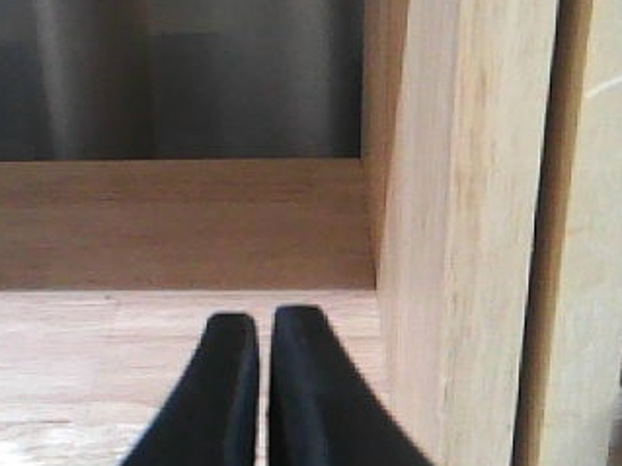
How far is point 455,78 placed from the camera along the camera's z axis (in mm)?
191

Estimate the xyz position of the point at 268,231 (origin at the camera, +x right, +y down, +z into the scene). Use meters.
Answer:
(-0.021, -0.001, 0.482)

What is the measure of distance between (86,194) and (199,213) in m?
0.069

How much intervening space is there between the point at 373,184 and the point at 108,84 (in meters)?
0.232

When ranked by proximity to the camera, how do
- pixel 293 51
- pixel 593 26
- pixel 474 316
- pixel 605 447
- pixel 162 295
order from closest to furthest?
pixel 593 26
pixel 474 316
pixel 605 447
pixel 162 295
pixel 293 51

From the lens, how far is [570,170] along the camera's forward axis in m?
0.203

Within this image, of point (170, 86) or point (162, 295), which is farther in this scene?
point (170, 86)

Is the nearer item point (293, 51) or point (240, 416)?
point (240, 416)

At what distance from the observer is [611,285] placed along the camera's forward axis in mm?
218

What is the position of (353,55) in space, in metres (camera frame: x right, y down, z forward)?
(0.026, -0.107, 0.576)

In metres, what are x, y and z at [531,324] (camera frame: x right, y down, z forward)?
(0.051, 0.021, 0.230)

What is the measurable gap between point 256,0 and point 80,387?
28.2 cm

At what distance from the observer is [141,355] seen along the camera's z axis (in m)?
0.394

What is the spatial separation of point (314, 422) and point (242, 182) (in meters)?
0.444

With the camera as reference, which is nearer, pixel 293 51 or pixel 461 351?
pixel 461 351

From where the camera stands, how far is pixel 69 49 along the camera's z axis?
0.582 m

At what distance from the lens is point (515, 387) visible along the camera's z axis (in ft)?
0.739

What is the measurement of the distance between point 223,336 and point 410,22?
0.177 meters

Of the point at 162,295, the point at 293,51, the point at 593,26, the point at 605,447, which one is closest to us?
the point at 593,26

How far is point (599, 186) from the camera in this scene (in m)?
0.205

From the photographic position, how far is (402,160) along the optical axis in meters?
0.303

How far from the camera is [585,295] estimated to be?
218mm

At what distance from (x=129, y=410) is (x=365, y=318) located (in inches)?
4.17
